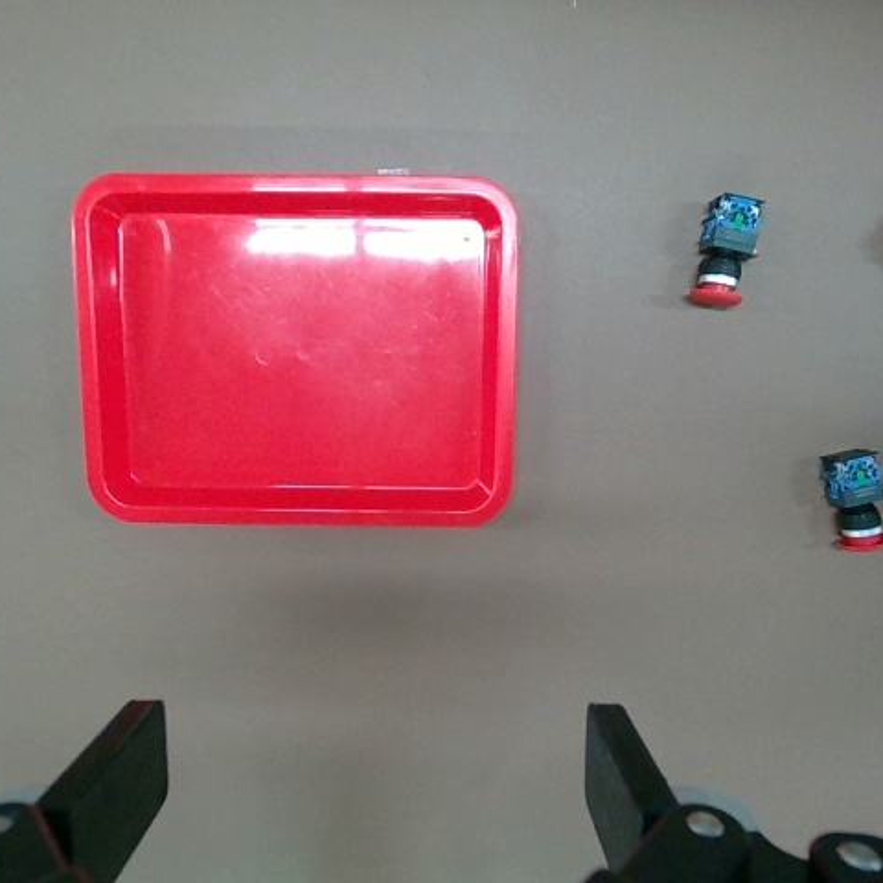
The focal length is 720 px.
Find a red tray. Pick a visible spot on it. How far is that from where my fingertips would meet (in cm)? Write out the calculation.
Where the fingertips would meet: at (378, 719), depth: about 16.4 cm
Red tray: at (300, 352), depth: about 56.3 cm
Ahead = object depth - fingertip depth = 56.3 - 16.4 = 39.9 cm
Right of the fingertips: about -8.6 cm
Down from the fingertips: about -13.9 cm
Total distance = sqrt(ahead^2 + right^2 + down^2) = sqrt(39.9^2 + (-8.6)^2 + (-13.9)^2) = 43.1 cm
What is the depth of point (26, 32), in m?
0.526
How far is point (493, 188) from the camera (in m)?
0.520
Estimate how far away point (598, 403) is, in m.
0.572
